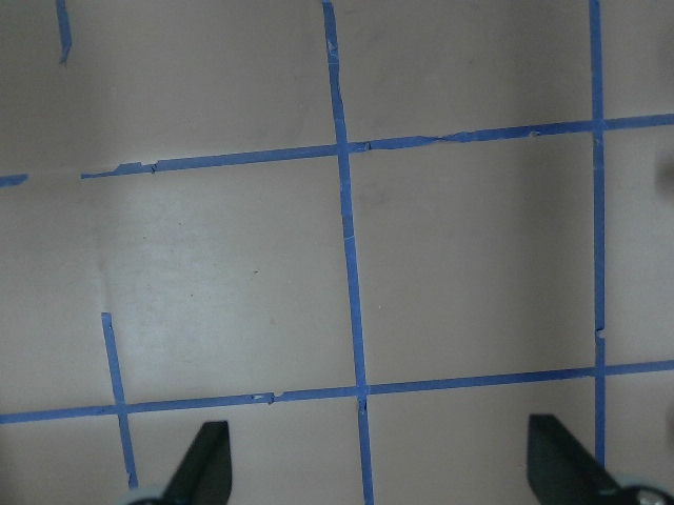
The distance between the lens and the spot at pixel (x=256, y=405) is 50.1cm.
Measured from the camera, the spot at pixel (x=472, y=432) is 50.2cm away.
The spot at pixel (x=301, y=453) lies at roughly 50.8cm from the camera.
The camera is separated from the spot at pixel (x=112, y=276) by 48.3cm.
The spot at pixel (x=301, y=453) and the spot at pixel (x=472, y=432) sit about 17.7cm from each other.
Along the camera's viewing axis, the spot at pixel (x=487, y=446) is 50.4cm out.
